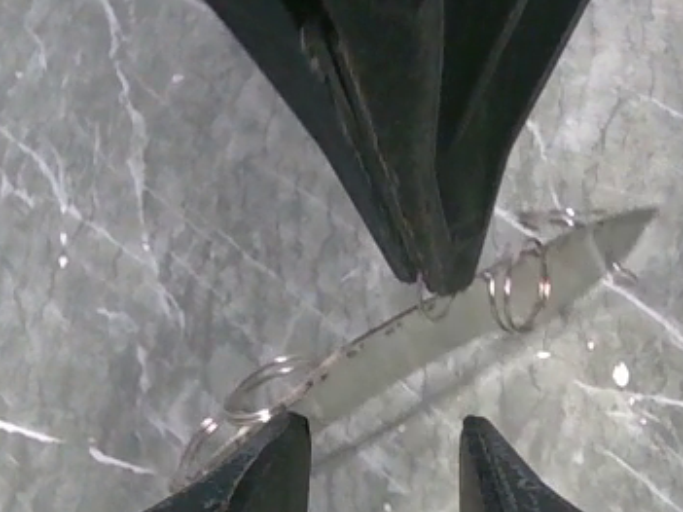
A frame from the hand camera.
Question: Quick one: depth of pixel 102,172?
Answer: 37.0 cm.

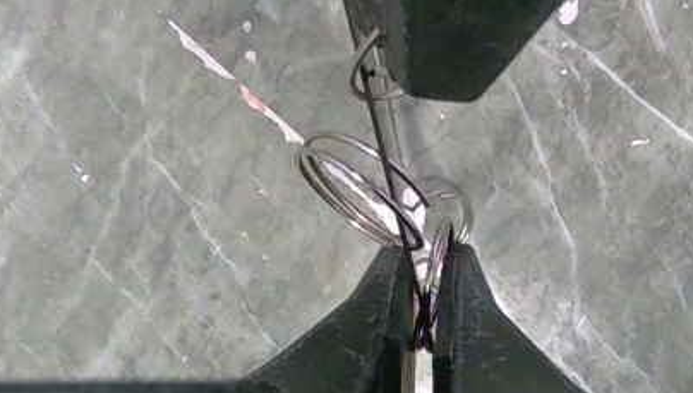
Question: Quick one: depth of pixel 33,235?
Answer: 23.0 cm.

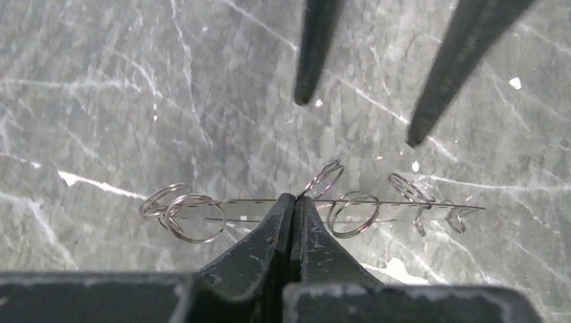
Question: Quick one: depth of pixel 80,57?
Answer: 40.3 cm.

